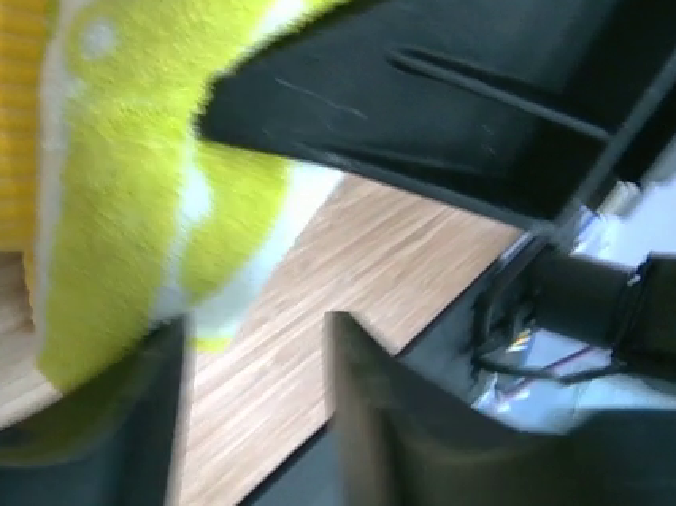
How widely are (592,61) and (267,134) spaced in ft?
0.225

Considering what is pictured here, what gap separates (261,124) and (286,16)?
0.065ft

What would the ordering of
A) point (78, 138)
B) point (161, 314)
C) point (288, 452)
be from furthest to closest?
point (288, 452), point (161, 314), point (78, 138)

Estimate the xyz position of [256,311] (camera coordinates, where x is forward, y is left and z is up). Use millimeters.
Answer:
(210, 28, -20)

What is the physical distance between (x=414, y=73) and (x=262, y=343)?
12.9 centimetres

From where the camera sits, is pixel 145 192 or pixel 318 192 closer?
pixel 145 192

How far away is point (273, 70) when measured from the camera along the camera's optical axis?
0.103 m

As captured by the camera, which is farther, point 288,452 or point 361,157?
point 288,452

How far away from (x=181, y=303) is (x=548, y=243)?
0.400m

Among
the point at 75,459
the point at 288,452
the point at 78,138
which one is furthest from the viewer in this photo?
the point at 288,452

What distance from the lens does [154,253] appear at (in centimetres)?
11.5

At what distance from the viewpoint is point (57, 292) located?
0.115 metres

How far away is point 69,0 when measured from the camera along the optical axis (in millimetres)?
97

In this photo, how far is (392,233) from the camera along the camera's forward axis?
28.2cm

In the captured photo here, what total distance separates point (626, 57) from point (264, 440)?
0.180 m

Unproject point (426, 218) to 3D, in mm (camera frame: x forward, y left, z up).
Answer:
(308, -42, 17)

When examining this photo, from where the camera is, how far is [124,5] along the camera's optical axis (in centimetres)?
9.3

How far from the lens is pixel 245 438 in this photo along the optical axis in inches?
9.01

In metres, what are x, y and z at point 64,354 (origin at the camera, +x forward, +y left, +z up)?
(0.121, 0.055, -0.021)

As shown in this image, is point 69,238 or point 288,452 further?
point 288,452

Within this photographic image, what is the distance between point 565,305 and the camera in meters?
0.447

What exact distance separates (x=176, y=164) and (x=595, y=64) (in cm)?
8.6

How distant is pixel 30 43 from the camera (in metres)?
0.109
